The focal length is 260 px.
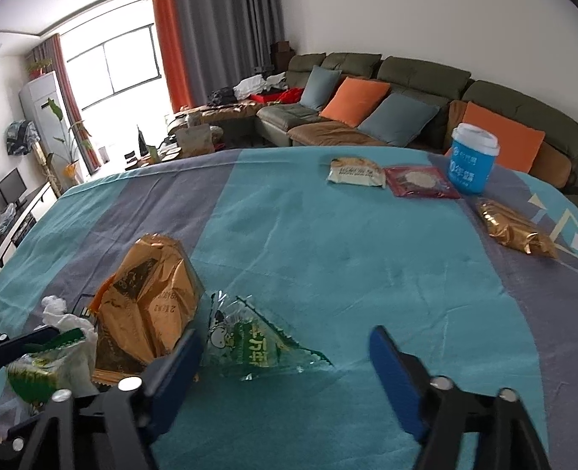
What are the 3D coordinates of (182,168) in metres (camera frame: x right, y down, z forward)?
(-0.147, -0.095, 0.333)

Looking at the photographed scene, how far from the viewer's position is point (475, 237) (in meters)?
0.192

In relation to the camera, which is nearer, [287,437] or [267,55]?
[287,437]

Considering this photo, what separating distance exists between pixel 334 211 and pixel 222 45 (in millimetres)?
3747

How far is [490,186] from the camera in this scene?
0.842ft

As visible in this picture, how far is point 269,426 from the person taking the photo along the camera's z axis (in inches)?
3.90

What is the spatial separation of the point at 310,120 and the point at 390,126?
588mm

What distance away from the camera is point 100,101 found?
3.149 metres

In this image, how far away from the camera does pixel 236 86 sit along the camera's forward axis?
262.5cm

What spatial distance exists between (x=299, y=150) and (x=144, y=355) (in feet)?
0.974

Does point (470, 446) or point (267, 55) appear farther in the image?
point (267, 55)

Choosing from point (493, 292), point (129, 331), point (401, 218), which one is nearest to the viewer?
point (129, 331)

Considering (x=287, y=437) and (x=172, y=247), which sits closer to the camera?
(x=287, y=437)

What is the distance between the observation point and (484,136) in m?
0.214

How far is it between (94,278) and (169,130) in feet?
7.324

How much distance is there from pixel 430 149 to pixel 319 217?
4.193 ft

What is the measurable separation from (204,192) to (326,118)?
1658mm

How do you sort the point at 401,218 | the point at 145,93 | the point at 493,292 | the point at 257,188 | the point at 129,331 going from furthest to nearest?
the point at 145,93, the point at 257,188, the point at 401,218, the point at 493,292, the point at 129,331

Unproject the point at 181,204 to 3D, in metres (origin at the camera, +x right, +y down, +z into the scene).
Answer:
(-0.117, -0.036, 0.265)

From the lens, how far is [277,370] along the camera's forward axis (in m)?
0.123

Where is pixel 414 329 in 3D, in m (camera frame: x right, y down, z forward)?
(0.075, 0.054, 0.134)

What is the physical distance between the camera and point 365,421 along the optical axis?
0.096 metres

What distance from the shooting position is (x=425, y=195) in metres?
0.245
